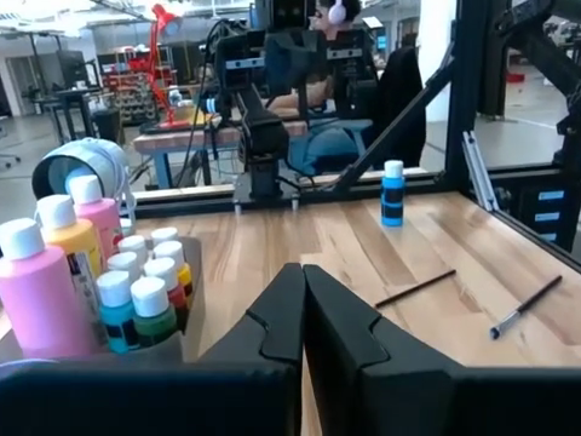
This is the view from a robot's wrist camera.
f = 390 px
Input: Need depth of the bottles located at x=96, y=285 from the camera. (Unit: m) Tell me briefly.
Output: I'd estimate 0.31 meters.
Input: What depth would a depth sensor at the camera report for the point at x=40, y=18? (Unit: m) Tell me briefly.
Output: I'd estimate 4.10 meters.
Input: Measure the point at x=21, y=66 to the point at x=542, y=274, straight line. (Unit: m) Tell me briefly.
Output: It's about 5.58 meters.
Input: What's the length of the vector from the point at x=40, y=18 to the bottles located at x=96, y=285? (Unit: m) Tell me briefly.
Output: I get 5.10 meters.
